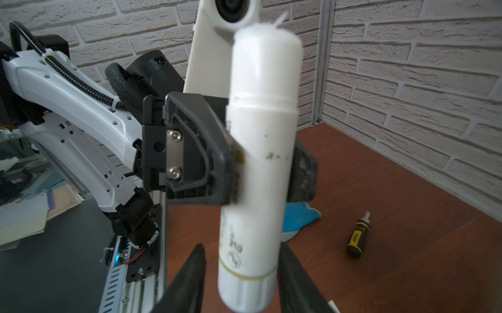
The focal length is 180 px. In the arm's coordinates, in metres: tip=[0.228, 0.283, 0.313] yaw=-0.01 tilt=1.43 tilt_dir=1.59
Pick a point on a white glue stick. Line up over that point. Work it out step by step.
White glue stick: at (262, 111)
Going straight down, the gripper lands: below the image
Offset right in the image ~ 0.020 m
Offset up in the image ~ 0.001 m
Image right, in the arm's axes = (cos(yaw), sin(yaw)) = (cos(-0.01), sin(-0.01)) = (1.000, -0.010)
Image up, in the arm's axes = (-sin(yaw), cos(yaw)) = (0.010, 1.000)
Move = offset right * image right + offset up * image up = 0.020 * (1.000, -0.010) + 0.001 * (0.010, 1.000) = (0.020, 0.001) m
New position = tip + move = (0.228, 0.283) + (0.020, 0.001) = (0.248, 0.284) m
Length of the move = sqrt(0.020**2 + 0.001**2) = 0.02002 m
Lined up to begin with (within 0.02 m)? 0.02002 >= 0.02, so no
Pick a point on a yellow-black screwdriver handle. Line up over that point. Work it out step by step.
Yellow-black screwdriver handle: at (356, 245)
Going straight down, the gripper lands: below the image
Offset right in the image ~ 0.192 m
Offset up in the image ~ 0.141 m
Image right, in the arm's axes = (cos(yaw), sin(yaw)) = (cos(-0.01), sin(-0.01)) = (1.000, -0.010)
Image up, in the arm's axes = (-sin(yaw), cos(yaw)) = (0.010, 1.000)
Move = offset right * image right + offset up * image up = 0.192 * (1.000, -0.010) + 0.141 * (0.010, 1.000) = (0.193, 0.139) m
New position = tip + move = (0.228, 0.283) + (0.193, 0.139) = (0.421, 0.422) m
Length of the move = sqrt(0.193**2 + 0.139**2) = 0.238 m
Lined up to begin with (within 0.02 m)? 0.238 >= 0.02, so no
